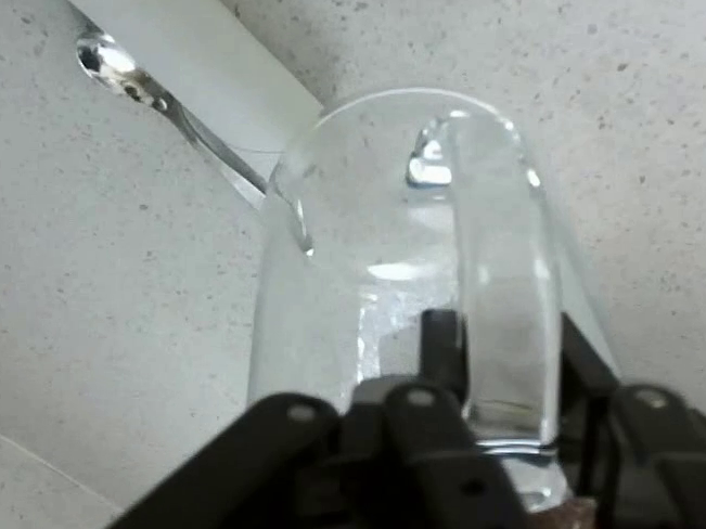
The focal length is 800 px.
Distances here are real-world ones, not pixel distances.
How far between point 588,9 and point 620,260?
0.152m

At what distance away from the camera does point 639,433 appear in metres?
0.116

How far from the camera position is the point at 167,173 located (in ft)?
1.392

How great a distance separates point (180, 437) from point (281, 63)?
316 millimetres

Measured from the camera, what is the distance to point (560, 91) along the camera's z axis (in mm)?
380

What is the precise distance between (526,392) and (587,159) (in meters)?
0.283

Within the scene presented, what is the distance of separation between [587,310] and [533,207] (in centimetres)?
32.6

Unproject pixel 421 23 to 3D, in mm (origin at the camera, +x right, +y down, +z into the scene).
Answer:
(31, -109, 361)

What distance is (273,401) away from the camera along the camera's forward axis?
0.400 ft

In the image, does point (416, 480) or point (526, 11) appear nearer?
point (416, 480)

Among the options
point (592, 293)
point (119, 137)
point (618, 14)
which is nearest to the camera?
point (618, 14)

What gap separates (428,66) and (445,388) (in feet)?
0.869

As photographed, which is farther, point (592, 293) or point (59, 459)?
point (59, 459)

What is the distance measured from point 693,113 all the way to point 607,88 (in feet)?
0.147

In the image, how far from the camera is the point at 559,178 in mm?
412

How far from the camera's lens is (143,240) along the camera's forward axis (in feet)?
1.497

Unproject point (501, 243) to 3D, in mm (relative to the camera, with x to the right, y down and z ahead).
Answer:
(30, -4, 159)

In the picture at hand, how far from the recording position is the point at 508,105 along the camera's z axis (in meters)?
0.386

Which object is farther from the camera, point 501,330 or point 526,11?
point 526,11

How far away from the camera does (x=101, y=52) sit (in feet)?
1.201

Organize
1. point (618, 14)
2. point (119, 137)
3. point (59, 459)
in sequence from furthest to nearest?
point (59, 459) → point (119, 137) → point (618, 14)

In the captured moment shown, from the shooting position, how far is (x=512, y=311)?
0.494ft

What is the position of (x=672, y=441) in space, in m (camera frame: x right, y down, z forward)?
(0.045, 0.025, 0.112)
